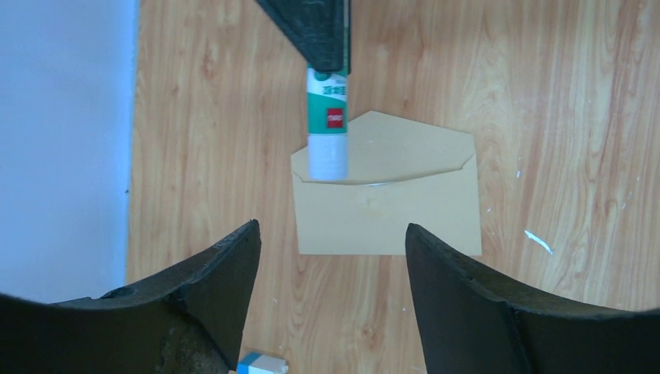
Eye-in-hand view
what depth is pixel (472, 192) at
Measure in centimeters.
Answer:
About 35.5cm from the camera.
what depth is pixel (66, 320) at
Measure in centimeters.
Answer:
About 4.3cm from the camera.
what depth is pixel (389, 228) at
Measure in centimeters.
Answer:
About 39.1cm from the camera.
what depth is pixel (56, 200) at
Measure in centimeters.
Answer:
About 47.4cm from the camera.
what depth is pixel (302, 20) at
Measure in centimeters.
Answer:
About 13.8cm from the camera.
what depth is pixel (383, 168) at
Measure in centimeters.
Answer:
About 39.1cm from the camera.
